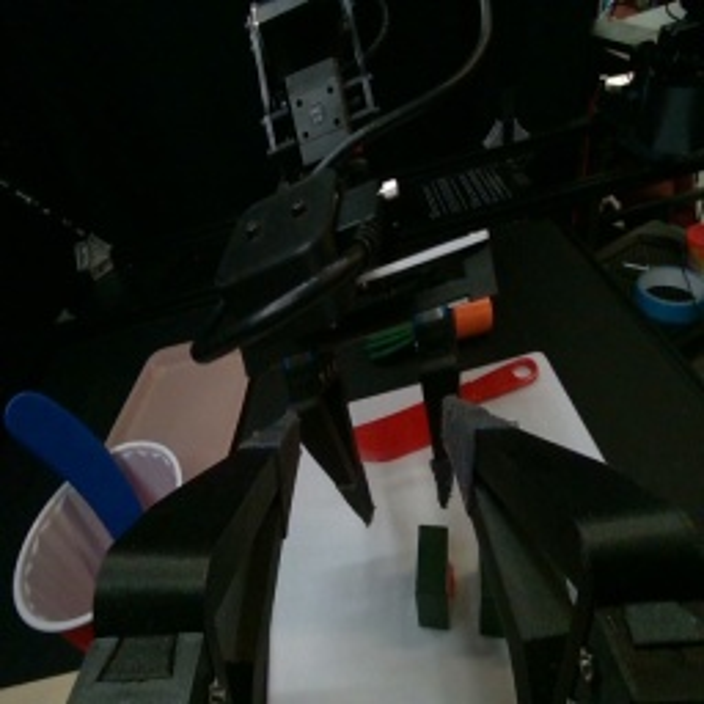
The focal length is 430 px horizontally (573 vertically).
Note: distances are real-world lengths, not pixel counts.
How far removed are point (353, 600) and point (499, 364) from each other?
20.6 centimetres

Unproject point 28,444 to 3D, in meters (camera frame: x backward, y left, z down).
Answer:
(-0.239, 0.185, 0.039)

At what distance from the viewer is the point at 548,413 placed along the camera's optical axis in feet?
1.119

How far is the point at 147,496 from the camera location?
284 mm

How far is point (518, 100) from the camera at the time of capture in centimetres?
62.6

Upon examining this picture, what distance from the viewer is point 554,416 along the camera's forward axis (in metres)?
0.338

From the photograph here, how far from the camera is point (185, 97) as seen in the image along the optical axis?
59.5 centimetres

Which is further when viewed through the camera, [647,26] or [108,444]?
[647,26]

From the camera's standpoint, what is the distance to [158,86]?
58.8 cm

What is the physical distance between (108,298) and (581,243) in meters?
0.636

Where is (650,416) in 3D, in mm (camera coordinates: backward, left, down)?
(-321, -227, 36)

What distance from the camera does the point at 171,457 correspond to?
250mm

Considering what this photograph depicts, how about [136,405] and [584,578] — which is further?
[136,405]

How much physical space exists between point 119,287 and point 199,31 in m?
0.298

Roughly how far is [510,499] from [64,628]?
0.700 feet

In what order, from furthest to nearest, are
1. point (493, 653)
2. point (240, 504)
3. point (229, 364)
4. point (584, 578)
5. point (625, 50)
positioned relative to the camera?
1. point (625, 50)
2. point (229, 364)
3. point (493, 653)
4. point (240, 504)
5. point (584, 578)

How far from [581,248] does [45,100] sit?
2.345ft

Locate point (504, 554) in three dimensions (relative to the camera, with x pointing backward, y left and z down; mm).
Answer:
(-111, -40, 40)

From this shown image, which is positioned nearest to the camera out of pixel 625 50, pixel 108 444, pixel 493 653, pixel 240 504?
pixel 240 504

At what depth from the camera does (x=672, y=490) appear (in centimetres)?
28.2

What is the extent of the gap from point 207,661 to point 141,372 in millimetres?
459

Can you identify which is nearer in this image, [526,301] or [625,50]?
[526,301]

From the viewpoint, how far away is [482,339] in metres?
0.415
